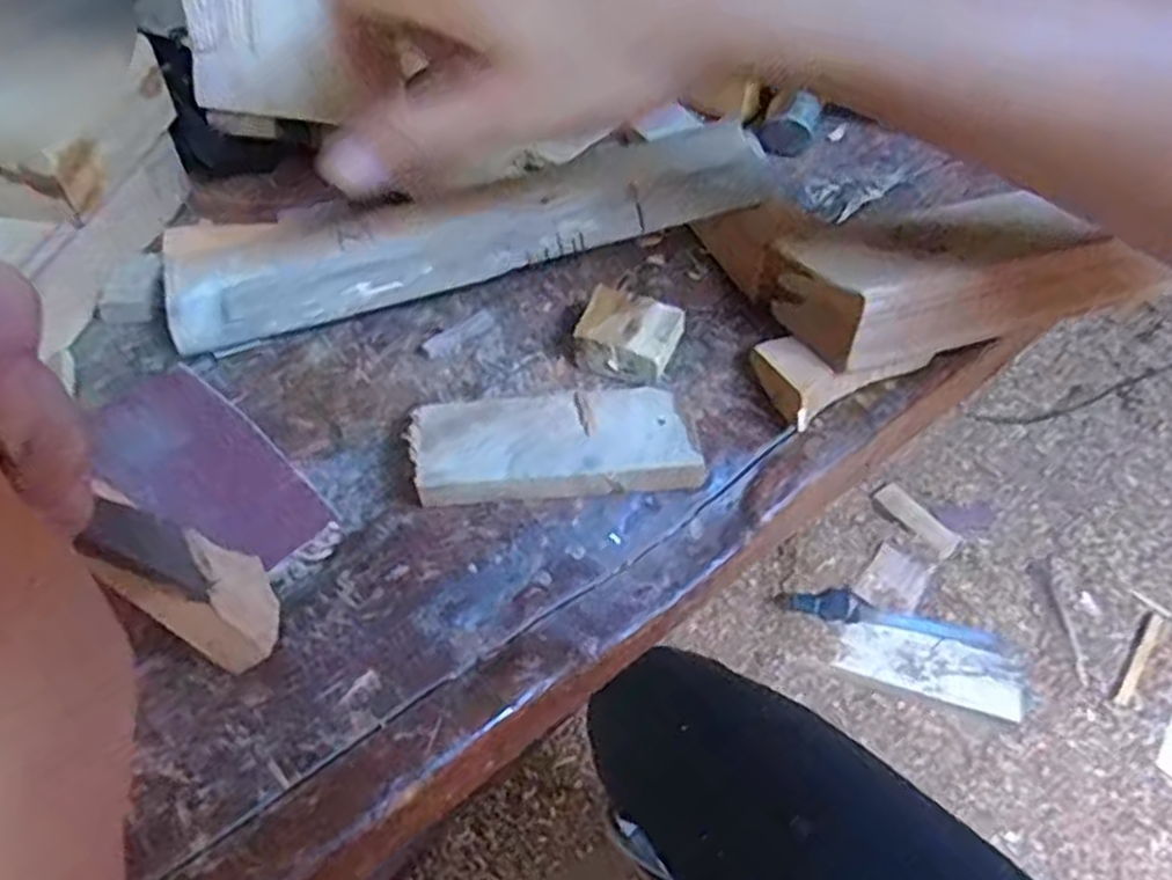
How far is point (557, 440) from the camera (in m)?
0.31
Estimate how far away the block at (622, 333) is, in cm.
34.9
